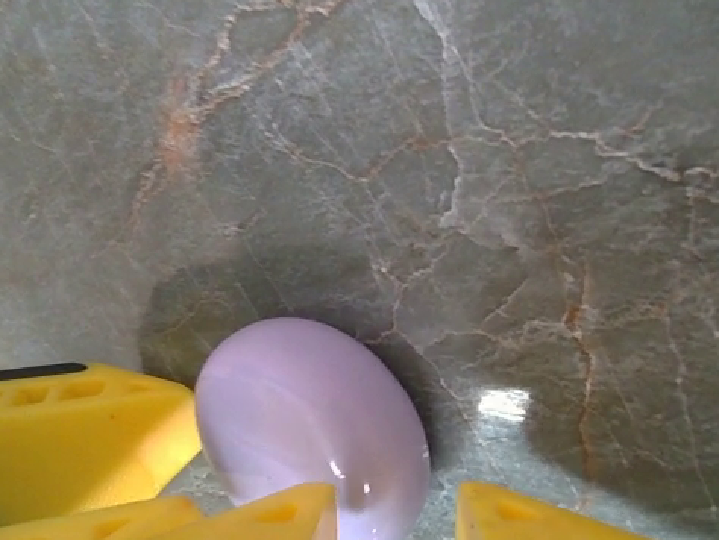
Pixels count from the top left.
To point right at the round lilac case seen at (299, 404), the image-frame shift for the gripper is up.
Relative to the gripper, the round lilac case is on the left.
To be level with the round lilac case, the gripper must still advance 0.01 meters.
